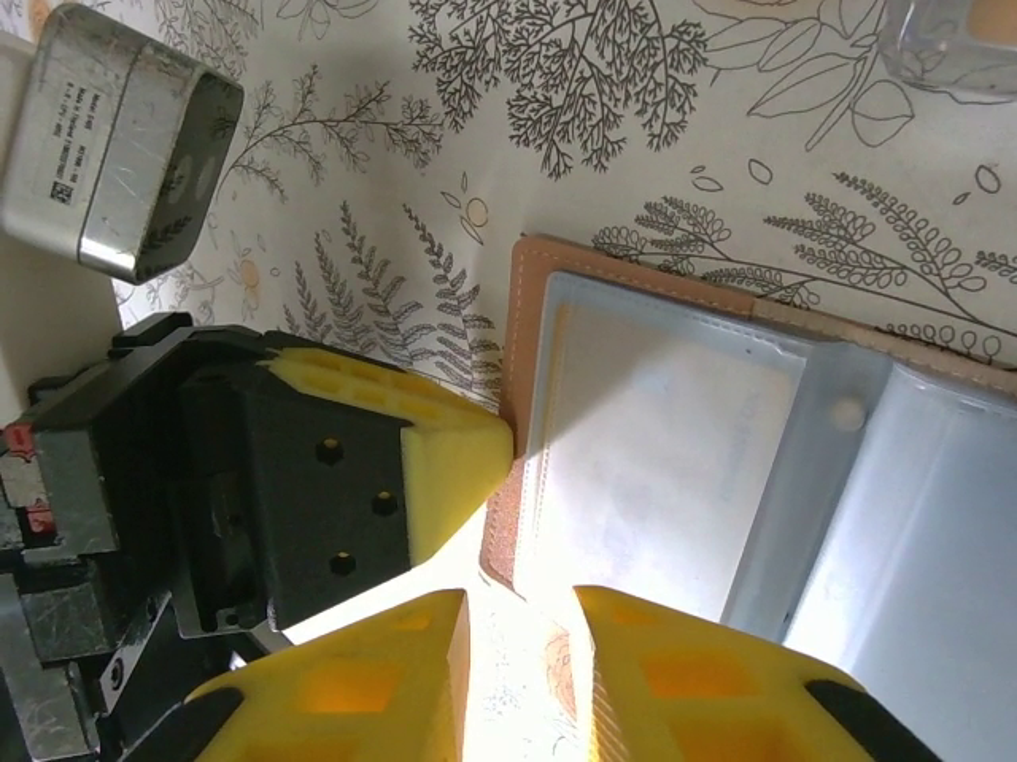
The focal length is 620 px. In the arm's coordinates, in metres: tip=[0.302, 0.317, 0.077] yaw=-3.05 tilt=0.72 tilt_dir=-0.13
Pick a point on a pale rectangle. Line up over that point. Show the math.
Pale rectangle: pixel (658, 461)
Going straight down, the gripper lands at: (679, 490)
Error right in the image ≈ -0.005 m
Error up in the image ≈ 0.005 m
Image right, in the arm's axes = (cos(yaw), sin(yaw)) = (cos(-3.05), sin(-3.05)) = (-0.996, -0.091)
Image up, in the arm's axes = (-sin(yaw), cos(yaw)) = (0.091, -0.996)
Move = error right × image right + error up × image up = -0.005 × (-0.996, -0.091) + 0.005 × (0.091, -0.996) = (0.005, -0.005) m
Target = tip + move = (0.302, 0.317) + (0.005, -0.005) = (0.307, 0.312) m
Distance to move = √(0.005² + (-0.005)²) = 0.007 m
Lined up to begin with (within 0.02 m)? 0.007 < 0.02, so yes
